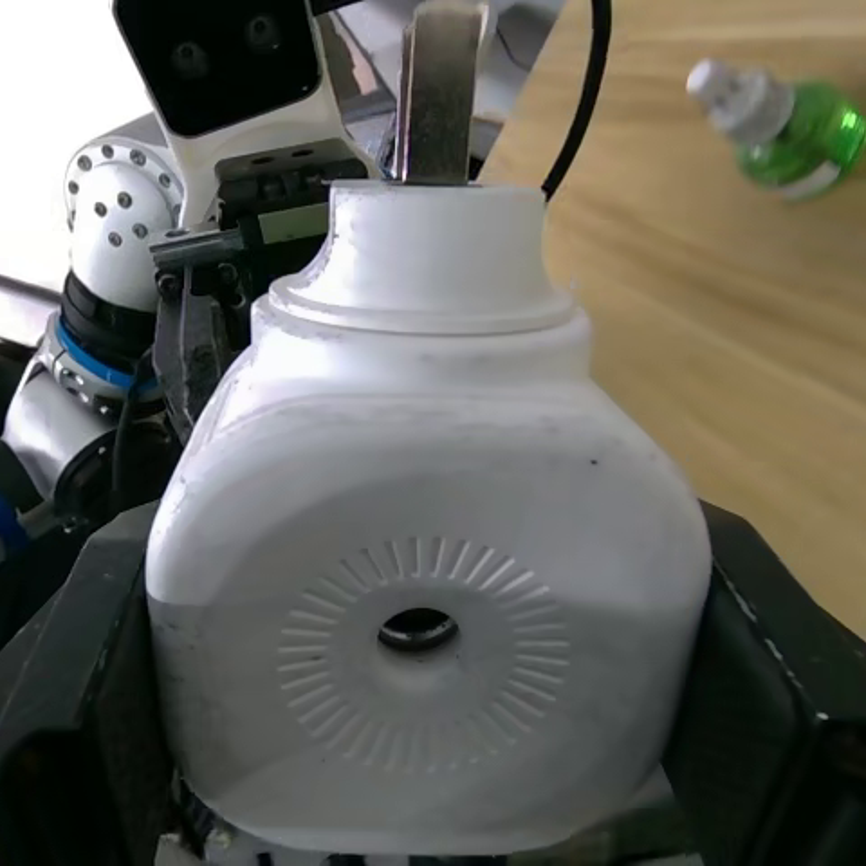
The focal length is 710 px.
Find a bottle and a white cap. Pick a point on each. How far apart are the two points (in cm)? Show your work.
Bottle: pixel (798, 134), depth ≈ 29.1 cm
White cap: pixel (749, 103), depth ≈ 28.4 cm
Offset in the image plane ≈ 2.6 cm
Depth offset = 29.1 - 28.4 = 0.7 cm
Straight-line distance = √(offset in the image plane² + depth offset²) = √(2.6² + 0.7²) = 2.7 cm
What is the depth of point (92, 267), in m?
0.28
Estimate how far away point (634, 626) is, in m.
0.07
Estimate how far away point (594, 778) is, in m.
0.08
